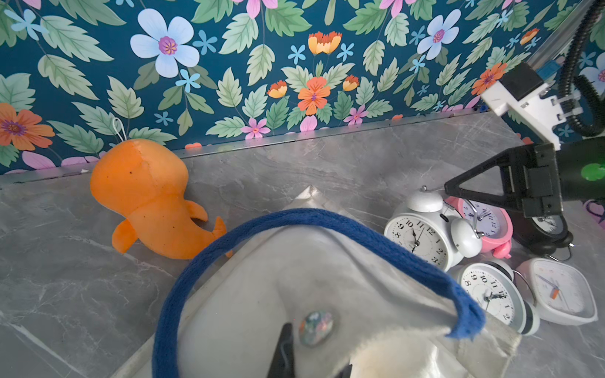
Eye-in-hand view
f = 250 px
**Depth to the point at column 118, row 34, please. (in m)**
0.336 metres

**How much further from the camera does the point at column 443, row 105 appear to be than the point at column 517, row 162 in m?**
0.420 metres

**Say which is more distant from the camera: the point at column 385, row 90 or the point at column 168, row 108.**
The point at column 385, row 90

**Estimate how far from the lens the point at column 75, row 89 is. (in m)**
0.368 metres

**i need the depth for the point at column 149, row 133
(in m)**
0.461 metres

